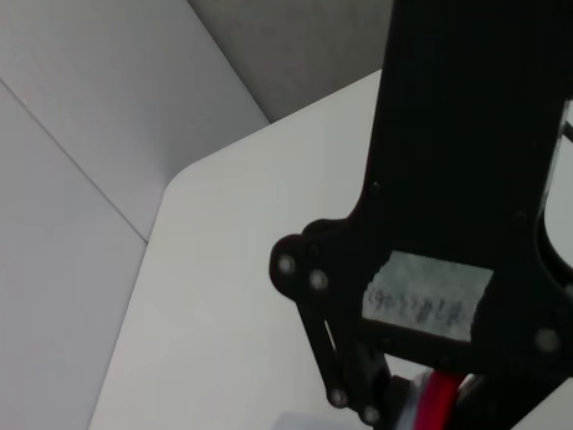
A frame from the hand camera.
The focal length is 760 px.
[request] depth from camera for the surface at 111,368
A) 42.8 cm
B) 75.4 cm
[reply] A
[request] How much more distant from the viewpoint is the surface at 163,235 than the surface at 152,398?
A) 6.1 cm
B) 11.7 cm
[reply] B
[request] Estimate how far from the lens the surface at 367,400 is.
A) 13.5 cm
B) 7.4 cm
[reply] A
